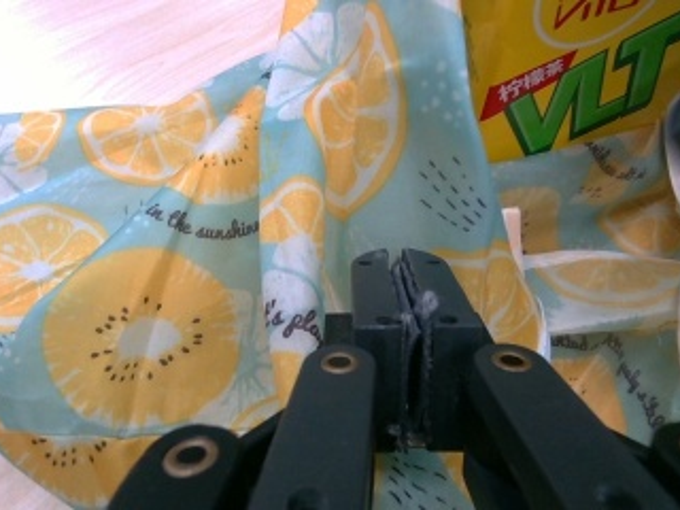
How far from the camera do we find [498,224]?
111mm

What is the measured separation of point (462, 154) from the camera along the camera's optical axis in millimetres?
111

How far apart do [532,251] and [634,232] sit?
1.61 inches

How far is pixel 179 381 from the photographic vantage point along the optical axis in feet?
0.46

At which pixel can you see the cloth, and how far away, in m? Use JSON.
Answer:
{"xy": [143, 319], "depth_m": 0.139}

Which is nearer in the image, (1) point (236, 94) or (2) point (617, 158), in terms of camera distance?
(2) point (617, 158)

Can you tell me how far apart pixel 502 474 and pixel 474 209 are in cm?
6.3

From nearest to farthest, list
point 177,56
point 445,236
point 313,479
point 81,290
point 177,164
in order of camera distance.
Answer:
point 313,479, point 445,236, point 81,290, point 177,164, point 177,56

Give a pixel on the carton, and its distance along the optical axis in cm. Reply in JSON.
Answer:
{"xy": [589, 73], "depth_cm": 13.3}

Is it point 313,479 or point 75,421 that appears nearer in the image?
point 313,479

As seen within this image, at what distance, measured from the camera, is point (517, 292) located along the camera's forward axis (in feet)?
0.37

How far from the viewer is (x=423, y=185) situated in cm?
11.8

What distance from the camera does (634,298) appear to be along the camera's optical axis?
0.499 feet

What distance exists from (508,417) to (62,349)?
0.12m

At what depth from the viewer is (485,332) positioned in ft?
0.25

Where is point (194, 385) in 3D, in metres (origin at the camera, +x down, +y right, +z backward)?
(0.040, -0.044, -0.142)

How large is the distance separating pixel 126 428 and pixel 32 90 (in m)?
0.21

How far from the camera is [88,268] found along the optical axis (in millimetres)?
137

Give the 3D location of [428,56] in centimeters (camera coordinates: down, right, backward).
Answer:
(-5.4, 2.4, -12.3)
